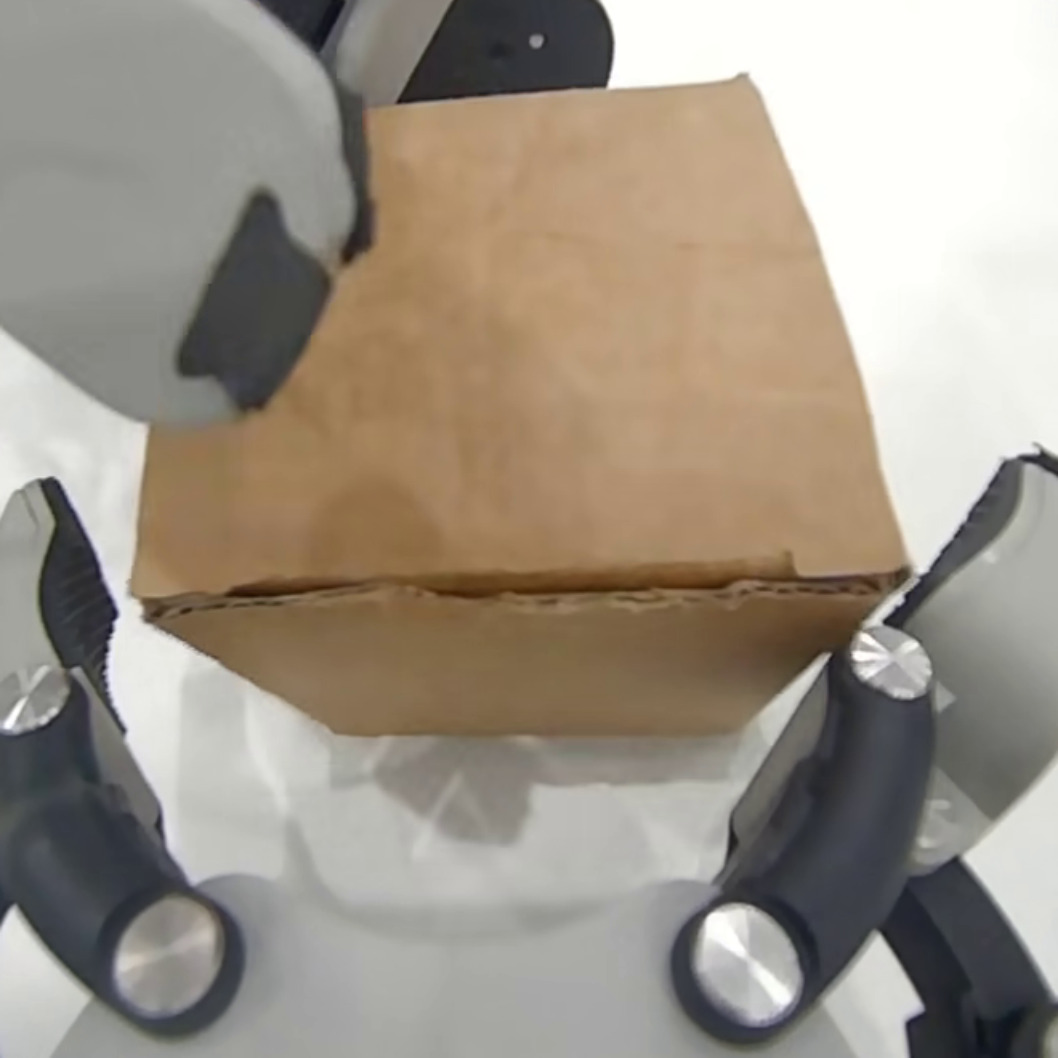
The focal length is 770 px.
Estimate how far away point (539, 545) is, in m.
0.082
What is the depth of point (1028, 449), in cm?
17.1
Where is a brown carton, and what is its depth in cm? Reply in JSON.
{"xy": [561, 472], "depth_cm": 8.3}
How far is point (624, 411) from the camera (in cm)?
8.4
